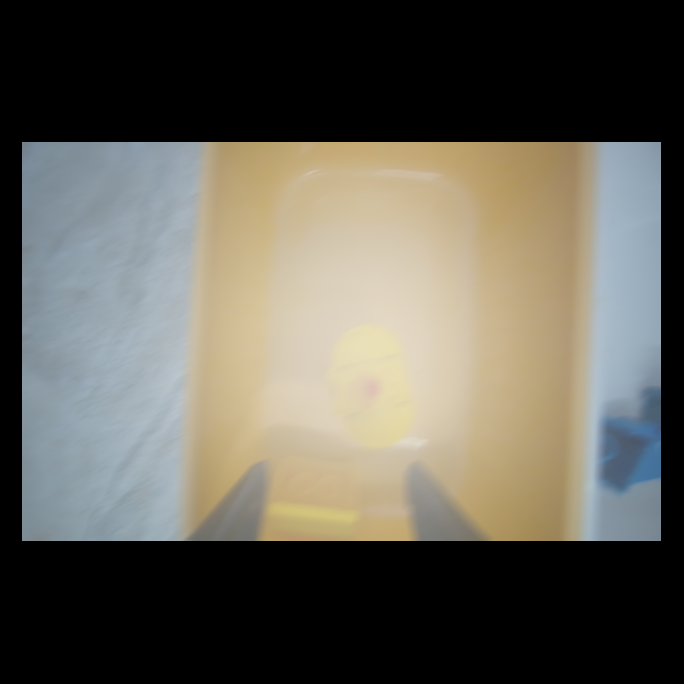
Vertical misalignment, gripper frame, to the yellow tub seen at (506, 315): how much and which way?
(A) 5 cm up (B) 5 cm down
(A) 5 cm up
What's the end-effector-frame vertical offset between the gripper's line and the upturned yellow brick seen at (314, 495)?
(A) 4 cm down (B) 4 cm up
(A) 4 cm down
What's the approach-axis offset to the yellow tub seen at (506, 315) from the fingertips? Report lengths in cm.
6 cm
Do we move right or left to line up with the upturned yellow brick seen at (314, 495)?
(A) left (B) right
(A) left
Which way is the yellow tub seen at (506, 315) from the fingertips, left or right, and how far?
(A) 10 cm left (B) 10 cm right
(B) 10 cm right
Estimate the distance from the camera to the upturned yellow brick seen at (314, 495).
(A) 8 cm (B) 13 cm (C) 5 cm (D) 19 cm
(B) 13 cm
